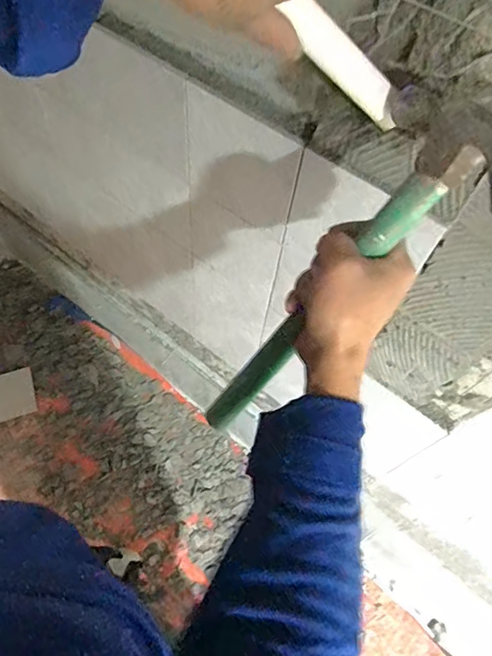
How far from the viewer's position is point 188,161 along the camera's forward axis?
611 mm

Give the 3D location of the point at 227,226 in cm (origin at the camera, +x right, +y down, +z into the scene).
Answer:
(-2.6, -13.4, 65.9)

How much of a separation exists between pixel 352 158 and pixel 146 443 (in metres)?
1.176

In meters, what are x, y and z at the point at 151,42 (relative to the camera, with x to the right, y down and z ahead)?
(-0.100, -0.301, 0.521)

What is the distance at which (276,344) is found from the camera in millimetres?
414

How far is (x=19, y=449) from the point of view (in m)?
1.409

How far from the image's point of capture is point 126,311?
1.275m

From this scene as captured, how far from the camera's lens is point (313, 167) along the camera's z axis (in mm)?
489

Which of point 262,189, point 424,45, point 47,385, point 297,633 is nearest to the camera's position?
point 297,633

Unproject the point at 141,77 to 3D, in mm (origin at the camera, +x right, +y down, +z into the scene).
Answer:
(-119, -282, 556)

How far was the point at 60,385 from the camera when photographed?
1.505 metres

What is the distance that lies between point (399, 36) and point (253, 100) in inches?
6.27

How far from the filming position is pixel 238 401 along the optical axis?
0.440 metres

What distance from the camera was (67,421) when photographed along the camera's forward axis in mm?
1461

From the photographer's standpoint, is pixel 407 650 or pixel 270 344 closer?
pixel 270 344

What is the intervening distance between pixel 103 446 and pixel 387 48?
4.286 ft

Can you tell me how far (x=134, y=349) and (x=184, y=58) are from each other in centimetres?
112.3

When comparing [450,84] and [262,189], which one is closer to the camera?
[450,84]

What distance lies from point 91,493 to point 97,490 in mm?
18

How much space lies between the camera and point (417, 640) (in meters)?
1.265

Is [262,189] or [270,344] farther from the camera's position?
[262,189]

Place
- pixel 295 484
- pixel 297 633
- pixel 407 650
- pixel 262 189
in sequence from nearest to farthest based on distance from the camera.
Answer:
pixel 297 633 → pixel 295 484 → pixel 262 189 → pixel 407 650

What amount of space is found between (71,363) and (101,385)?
12.1 cm
